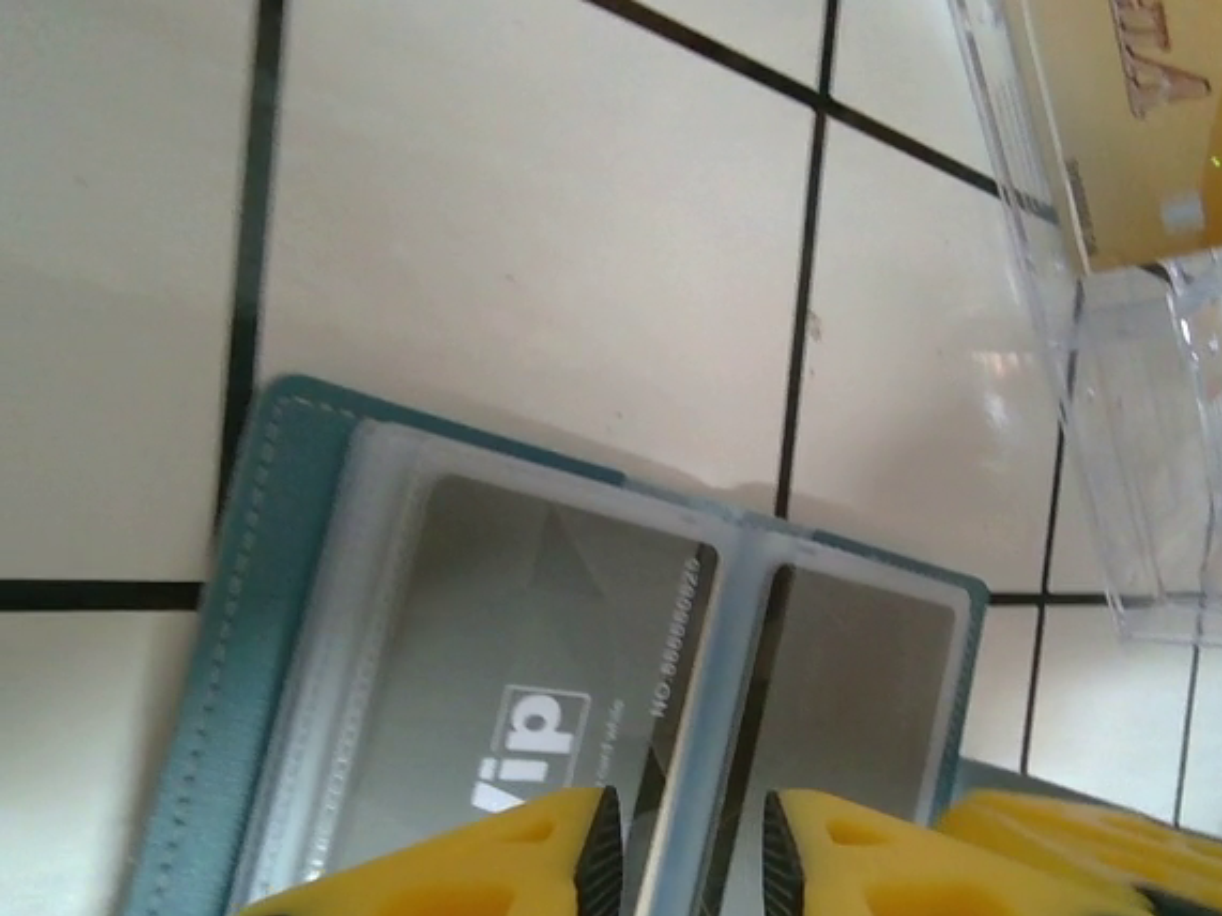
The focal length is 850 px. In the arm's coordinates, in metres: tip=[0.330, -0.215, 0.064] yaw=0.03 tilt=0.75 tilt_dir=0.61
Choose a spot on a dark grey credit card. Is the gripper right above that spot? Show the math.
Dark grey credit card: at (544, 632)
Spot straight below the gripper: (515, 726)
Offset right in the picture ≈ 0.005 m
Offset up in the picture ≈ 0.014 m
Picture right, in the arm's axes = (cos(yaw), sin(yaw)) = (cos(0.03), sin(0.03)) = (1.000, 0.030)
Picture up, in the arm's axes = (-sin(yaw), cos(yaw)) = (-0.030, 1.000)
Move = offset right * picture right + offset up * picture up = 0.005 * (1.000, 0.030) + 0.014 * (-0.030, 1.000) = (0.005, 0.014) m
Target = tip + move = (0.330, -0.215) + (0.005, 0.014) = (0.335, -0.201) m
Distance to move = sqrt(0.005^2 + 0.014^2) = 0.015 m
Lined up (within 0.02 m)? 0.015 < 0.02, so yes
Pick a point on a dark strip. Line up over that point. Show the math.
Dark strip: at (54, 600)
Spot straight below the gripper: (515, 726)
Offset right in the picture ≈ -0.055 m
Offset up in the picture ≈ 0.024 m
Picture right, in the arm's axes = (cos(yaw), sin(yaw)) = (cos(0.03), sin(0.03)) = (1.000, 0.030)
Picture up, in the arm's axes = (-sin(yaw), cos(yaw)) = (-0.030, 1.000)
Move = offset right * picture right + offset up * picture up = -0.055 * (1.000, 0.030) + 0.024 * (-0.030, 1.000) = (-0.056, 0.022) m
Target = tip + move = (0.330, -0.215) + (-0.056, 0.022) = (0.274, -0.193) m
Distance to move = sqrt((-0.056)^2 + 0.022^2) = 0.060 m
Lined up before the move (within 0.02 m)? 0.060 >= 0.02, so no
